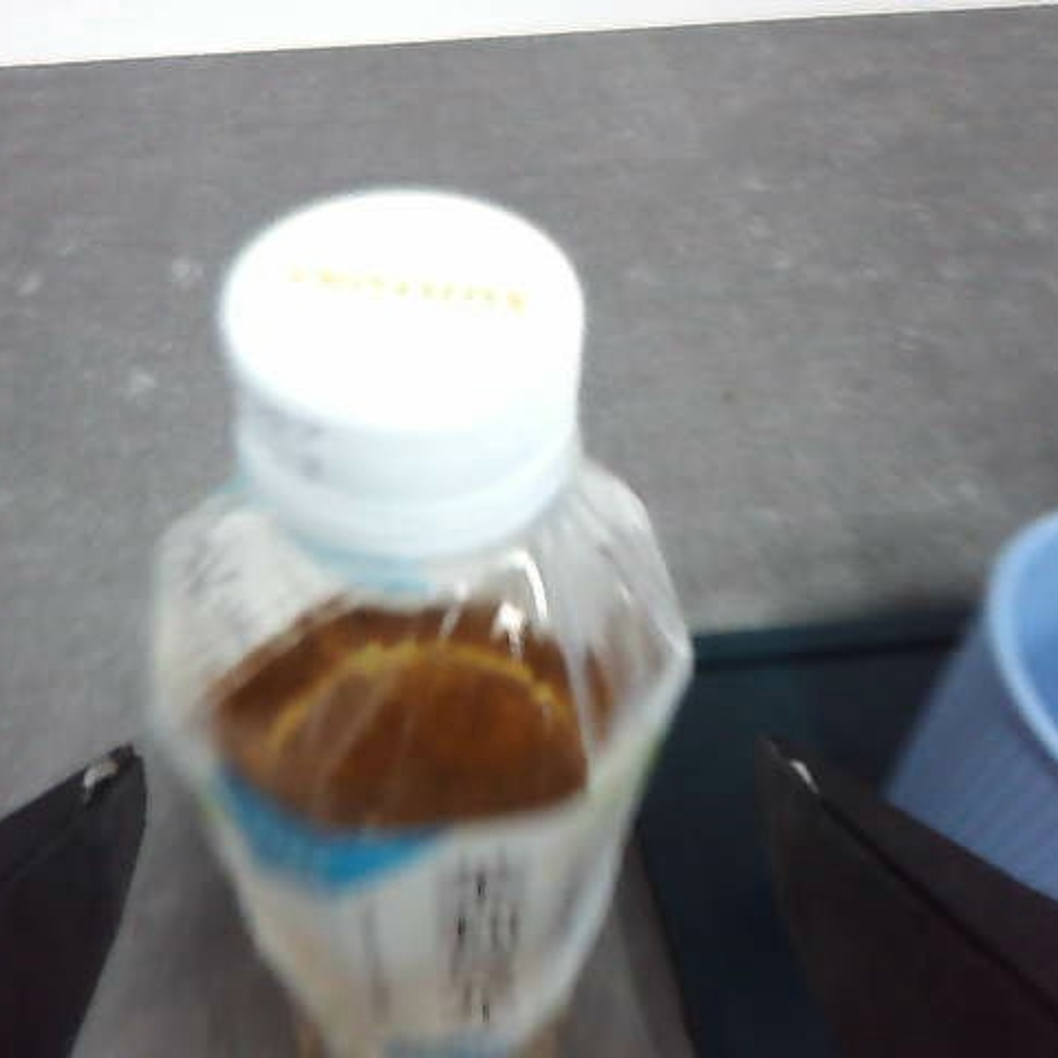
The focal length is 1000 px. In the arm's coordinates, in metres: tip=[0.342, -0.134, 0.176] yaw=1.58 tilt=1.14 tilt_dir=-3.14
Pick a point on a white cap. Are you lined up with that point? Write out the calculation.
White cap: pixel (404, 309)
Going straight down, the gripper lands at: (460, 770)
Offset right in the picture ≈ -0.006 m
Offset up in the picture ≈ 0.015 m
Picture right, in the arm's axes = (cos(yaw), sin(yaw)) = (cos(1.58), sin(1.58)) = (-0.009, 1.000)
Picture up, in the arm's axes = (-sin(yaw), cos(yaw)) = (-1.000, -0.009)
Move = offset right × picture right + offset up × picture up = -0.006 × (-0.009, 1.000) + 0.015 × (-1.000, -0.009) = (-0.015, -0.006) m
Goal = tip + move = (0.342, -0.134) + (-0.015, -0.006) = (0.327, -0.140) m
Length of the move = √((-0.015)² + (-0.006)²) = 0.016 m
Lined up (within 0.02 m)? 0.016 < 0.02, so yes
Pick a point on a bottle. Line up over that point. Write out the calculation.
Bottle: pixel (404, 730)
Going straight down, the gripper lands at: (460, 770)
Offset right in the picture ≈ -0.007 m
Offset up in the picture ≈ -0.006 m (measured parallel to the ground, though from here the point appears above the landing spot)
Picture right, in the arm's axes = (cos(yaw), sin(yaw)) = (cos(1.58), sin(1.58)) = (-0.009, 1.000)
Picture up, in the arm's axes = (-sin(yaw), cos(yaw)) = (-1.000, -0.009)
Move = offset right × picture right + offset up × picture up = -0.007 × (-0.009, 1.000) + (-0.006) × (-1.000, -0.009) = (0.006, -0.007) m
Goal = tip + move = (0.342, -0.134) + (0.006, -0.007) = (0.348, -0.141) m
Length of the move = √(0.006² + (-0.007)²) = 0.009 m
Lined up already (within 0.02 m)? 0.009 < 0.02, so yes
